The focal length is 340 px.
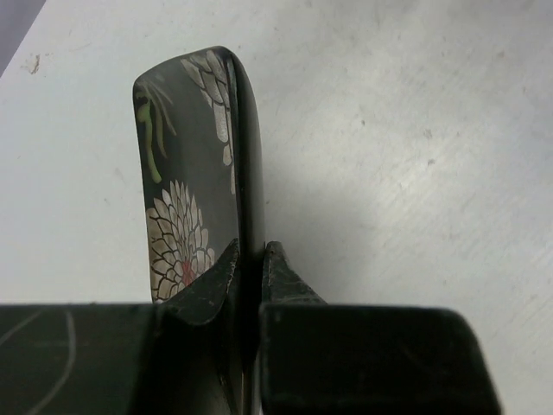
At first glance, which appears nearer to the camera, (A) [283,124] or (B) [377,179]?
(B) [377,179]

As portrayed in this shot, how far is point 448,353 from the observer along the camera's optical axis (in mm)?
30

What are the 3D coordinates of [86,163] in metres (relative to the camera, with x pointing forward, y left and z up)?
(0.367, 0.199, 0.051)

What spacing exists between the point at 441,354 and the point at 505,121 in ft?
0.78

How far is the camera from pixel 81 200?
1.188ft

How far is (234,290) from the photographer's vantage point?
0.295ft

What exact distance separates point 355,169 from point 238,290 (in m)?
0.18

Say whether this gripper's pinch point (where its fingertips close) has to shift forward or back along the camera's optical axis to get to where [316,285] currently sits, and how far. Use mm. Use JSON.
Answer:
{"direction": "forward", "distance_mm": 98}

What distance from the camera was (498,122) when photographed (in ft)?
0.70

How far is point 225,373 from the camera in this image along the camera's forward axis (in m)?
0.07

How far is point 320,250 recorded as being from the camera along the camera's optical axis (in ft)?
0.82

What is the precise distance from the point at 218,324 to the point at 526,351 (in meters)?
0.21

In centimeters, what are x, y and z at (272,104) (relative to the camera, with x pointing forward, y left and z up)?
(28.3, -0.2, 8.9)

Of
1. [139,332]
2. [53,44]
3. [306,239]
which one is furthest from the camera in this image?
[53,44]

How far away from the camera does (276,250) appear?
128 millimetres

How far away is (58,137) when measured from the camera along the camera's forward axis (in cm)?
39.4

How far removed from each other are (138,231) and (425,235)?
24.9 centimetres

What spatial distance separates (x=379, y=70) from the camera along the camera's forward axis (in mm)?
250

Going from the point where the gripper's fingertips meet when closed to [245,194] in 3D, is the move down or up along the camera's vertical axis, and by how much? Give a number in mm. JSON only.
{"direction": "up", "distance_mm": 22}

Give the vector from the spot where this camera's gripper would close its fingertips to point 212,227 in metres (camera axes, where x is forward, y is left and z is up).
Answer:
(0.033, 0.026, 0.008)

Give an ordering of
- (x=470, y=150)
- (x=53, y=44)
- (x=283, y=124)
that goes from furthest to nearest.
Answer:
(x=53, y=44), (x=283, y=124), (x=470, y=150)

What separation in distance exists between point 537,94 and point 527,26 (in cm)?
4.7

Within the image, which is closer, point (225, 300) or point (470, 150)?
point (225, 300)

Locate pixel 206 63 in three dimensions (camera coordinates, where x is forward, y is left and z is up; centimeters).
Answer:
(14.9, 2.8, 6.5)

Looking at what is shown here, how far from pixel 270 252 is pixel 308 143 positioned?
0.16m

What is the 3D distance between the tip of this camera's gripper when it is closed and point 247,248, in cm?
2.4
